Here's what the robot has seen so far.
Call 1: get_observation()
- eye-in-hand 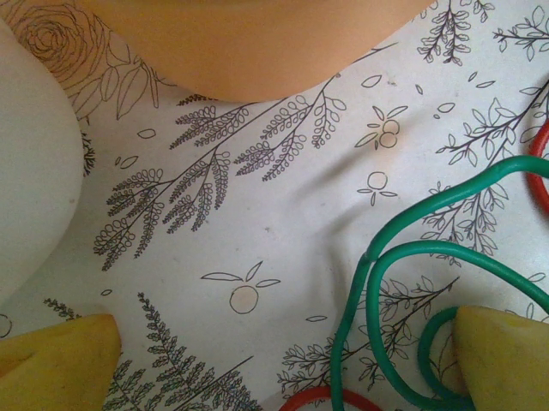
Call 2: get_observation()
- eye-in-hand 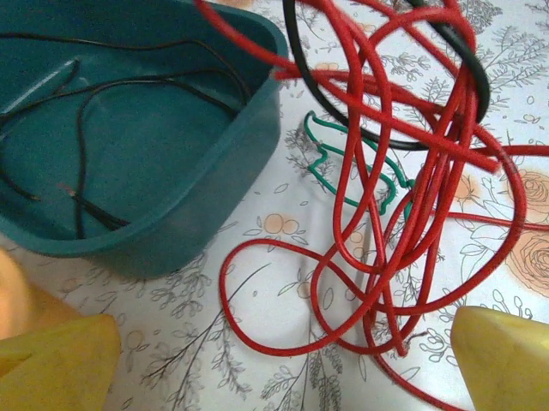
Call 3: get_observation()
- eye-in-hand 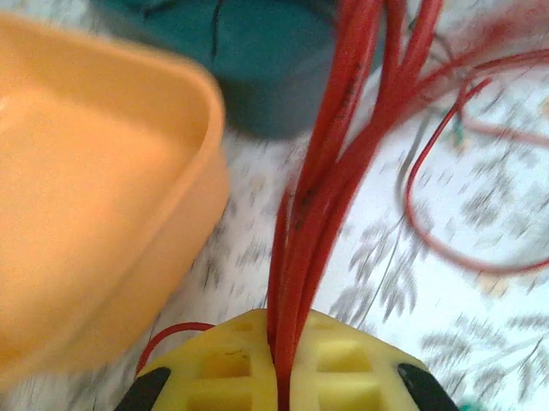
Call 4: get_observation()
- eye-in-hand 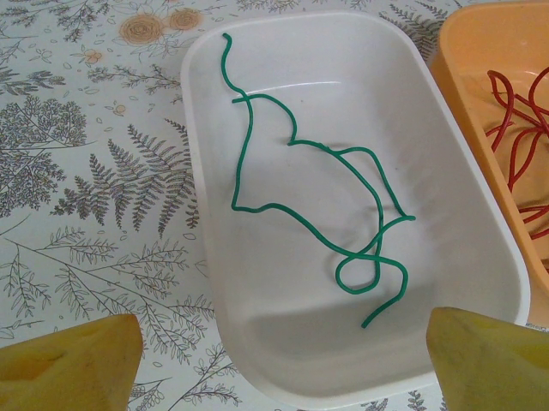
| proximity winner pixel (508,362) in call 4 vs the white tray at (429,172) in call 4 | Pixel (508,362) in call 4. |
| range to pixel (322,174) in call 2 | 8.1 inches. |
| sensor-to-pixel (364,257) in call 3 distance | 6.9 inches. |
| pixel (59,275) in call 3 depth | 7.3 inches. |
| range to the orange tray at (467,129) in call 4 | 8.4 inches. |
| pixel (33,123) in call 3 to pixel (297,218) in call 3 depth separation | 7.5 inches. |
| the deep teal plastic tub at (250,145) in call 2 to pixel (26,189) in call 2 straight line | 6.6 inches. |
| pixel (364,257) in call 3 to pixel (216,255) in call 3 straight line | 3.1 inches. |
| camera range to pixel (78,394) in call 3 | 6.2 inches. |
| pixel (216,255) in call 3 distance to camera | 7.3 inches. |
